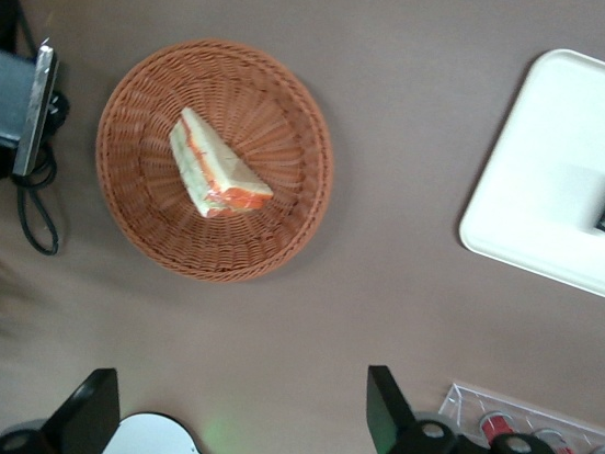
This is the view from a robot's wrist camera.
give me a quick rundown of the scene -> A sandwich wedge sits in a round brown wicker basket on a plain greyish surface, with a white tray partly in view on the right. There's a dark device with a black cable at the upper left and a clear container holding red and silver items at the lower right. Black gripper fingers show along the bottom edge, with part of a white round object near the left one.
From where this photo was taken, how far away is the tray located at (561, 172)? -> The tray located at (561, 172) sits about 544 millimetres away.
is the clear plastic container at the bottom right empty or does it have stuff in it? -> Has items in it
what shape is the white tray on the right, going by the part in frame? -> It looks rectangular with rounded corners.
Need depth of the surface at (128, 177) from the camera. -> The depth is 556 millimetres.
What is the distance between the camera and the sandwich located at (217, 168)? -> 463 millimetres from the camera.
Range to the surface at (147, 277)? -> Around 627 millimetres.
